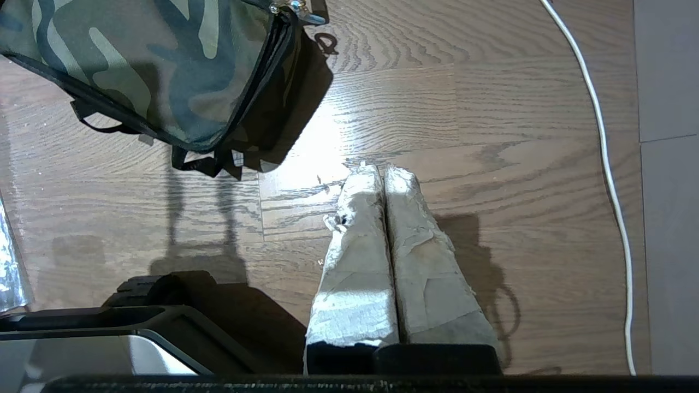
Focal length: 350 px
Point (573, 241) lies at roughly 55 centimeters from the camera.
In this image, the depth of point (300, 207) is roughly 57 centimeters.
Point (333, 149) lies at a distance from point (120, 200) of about 37 centimeters.
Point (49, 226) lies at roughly 60 centimeters from the camera.
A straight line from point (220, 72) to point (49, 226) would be 46 centimeters long.
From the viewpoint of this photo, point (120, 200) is 59 centimeters away.
